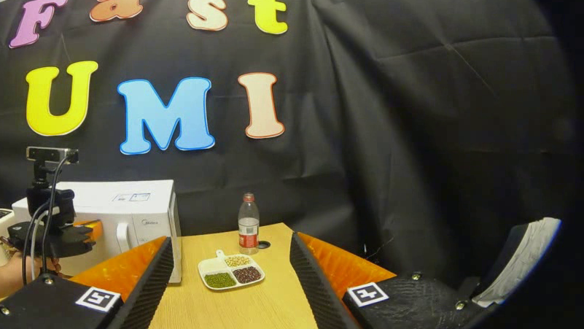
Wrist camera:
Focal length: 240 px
1. I want to know how far point (178, 304) is from the camera. In millimeters, please.
approximately 383 millimetres
2. Given 600 millimetres, is point (228, 141) nearer the camera than that? Yes or no?
no
3. Locate the microwave with one point.
(133, 212)
4. From the camera, how far is the plate (millimeters)?
approximately 536 millimetres
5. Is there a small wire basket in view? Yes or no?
no
